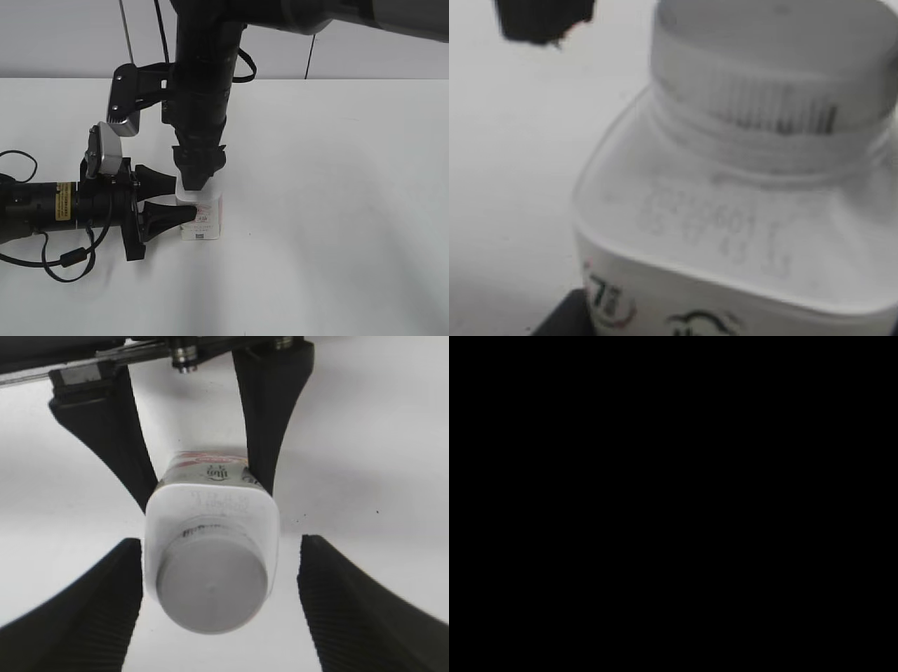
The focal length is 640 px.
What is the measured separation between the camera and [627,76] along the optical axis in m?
0.318

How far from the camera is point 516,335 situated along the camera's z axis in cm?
19.0

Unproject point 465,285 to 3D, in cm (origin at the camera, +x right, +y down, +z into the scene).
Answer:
(-6.4, 3.6, 20.6)

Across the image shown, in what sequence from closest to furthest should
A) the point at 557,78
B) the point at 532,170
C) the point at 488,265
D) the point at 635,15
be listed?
the point at 488,265 < the point at 532,170 < the point at 557,78 < the point at 635,15

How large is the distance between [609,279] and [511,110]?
21.3cm

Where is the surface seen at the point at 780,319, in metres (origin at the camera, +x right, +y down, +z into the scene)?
(0.014, 0.020, 0.083)

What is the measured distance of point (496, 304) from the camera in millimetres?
199

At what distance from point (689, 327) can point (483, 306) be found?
0.127m

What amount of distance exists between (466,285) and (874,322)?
0.496ft

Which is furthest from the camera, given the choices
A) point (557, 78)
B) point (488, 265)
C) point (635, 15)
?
point (635, 15)

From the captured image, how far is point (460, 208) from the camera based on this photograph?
0.235 meters

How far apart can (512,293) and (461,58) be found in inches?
6.50

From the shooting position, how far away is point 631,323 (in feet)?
0.300

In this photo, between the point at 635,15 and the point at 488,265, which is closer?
the point at 488,265

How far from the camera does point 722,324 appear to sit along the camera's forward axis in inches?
3.38

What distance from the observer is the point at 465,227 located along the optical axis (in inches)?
8.92

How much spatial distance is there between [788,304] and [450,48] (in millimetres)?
294

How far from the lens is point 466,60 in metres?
0.325

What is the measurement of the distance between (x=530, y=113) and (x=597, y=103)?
1.16 inches

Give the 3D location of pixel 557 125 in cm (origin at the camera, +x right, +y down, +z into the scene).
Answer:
(-5.0, -1.8, 28.0)

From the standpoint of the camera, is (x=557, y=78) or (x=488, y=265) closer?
(x=488, y=265)

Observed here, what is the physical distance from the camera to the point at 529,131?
276 millimetres

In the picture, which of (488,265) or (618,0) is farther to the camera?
(618,0)
